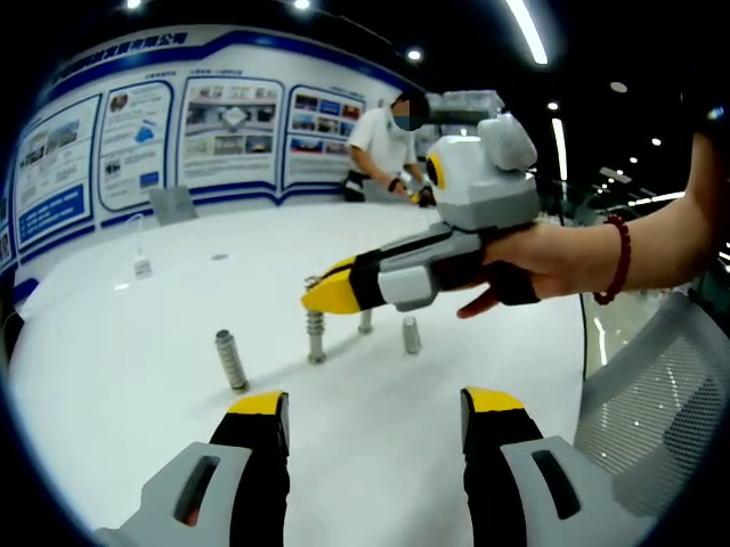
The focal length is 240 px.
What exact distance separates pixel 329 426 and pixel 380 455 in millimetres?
43

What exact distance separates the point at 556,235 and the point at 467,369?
152mm

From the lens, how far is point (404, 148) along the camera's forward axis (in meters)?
1.467

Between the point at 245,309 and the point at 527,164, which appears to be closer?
the point at 527,164

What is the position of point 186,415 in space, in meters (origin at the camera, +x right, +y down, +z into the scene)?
(-0.145, 0.108, 0.127)

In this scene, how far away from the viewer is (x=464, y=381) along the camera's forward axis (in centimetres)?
20.1

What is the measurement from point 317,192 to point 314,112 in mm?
881

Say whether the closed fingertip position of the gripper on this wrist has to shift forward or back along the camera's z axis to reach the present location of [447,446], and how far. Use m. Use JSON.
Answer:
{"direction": "forward", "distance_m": 0.023}

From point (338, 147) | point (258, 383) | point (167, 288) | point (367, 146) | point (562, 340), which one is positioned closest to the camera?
point (258, 383)

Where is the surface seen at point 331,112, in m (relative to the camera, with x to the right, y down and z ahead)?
(-0.407, -1.767, 2.095)

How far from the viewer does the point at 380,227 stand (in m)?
0.796

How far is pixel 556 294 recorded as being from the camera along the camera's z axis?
0.471 ft

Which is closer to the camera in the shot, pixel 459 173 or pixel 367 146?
pixel 459 173

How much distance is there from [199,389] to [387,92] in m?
3.400

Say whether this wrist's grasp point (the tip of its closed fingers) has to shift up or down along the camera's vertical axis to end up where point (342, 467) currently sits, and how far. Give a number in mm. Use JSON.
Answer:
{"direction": "down", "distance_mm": 63}

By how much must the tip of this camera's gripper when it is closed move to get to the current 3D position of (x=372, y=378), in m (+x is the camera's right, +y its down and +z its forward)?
(-0.001, 0.029, 0.085)

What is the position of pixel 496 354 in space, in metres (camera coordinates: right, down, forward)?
(0.143, 0.086, 0.237)

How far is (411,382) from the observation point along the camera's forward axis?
0.199m

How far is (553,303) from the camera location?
0.367m

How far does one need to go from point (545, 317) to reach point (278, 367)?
39.1cm

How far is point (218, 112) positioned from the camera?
1.361 metres

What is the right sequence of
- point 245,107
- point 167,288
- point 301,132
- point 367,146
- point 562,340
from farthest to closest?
point 301,132
point 245,107
point 367,146
point 167,288
point 562,340

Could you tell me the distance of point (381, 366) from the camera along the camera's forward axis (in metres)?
0.217

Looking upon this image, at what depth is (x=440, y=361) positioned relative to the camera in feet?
0.742

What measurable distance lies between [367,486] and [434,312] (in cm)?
23.9

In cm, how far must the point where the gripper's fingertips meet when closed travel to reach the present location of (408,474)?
7.2

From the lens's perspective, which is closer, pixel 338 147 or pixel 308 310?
pixel 308 310
